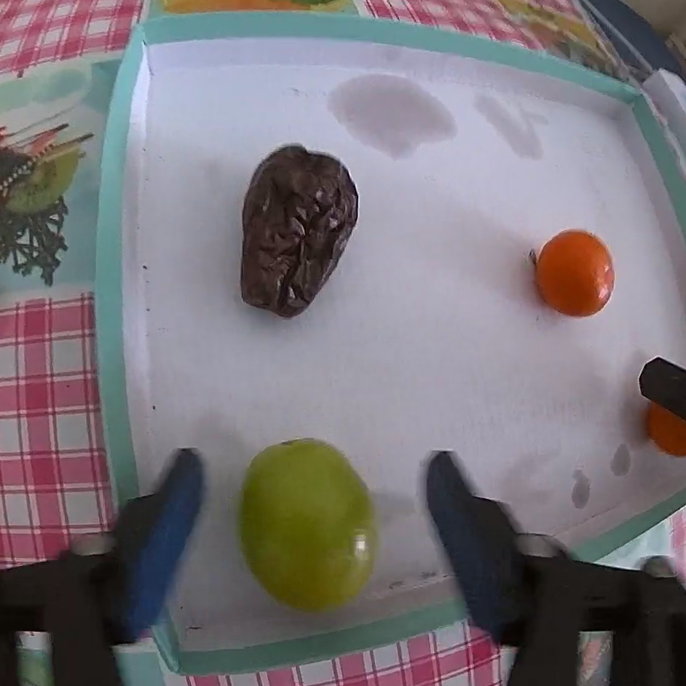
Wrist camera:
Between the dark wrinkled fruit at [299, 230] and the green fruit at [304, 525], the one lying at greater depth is the dark wrinkled fruit.
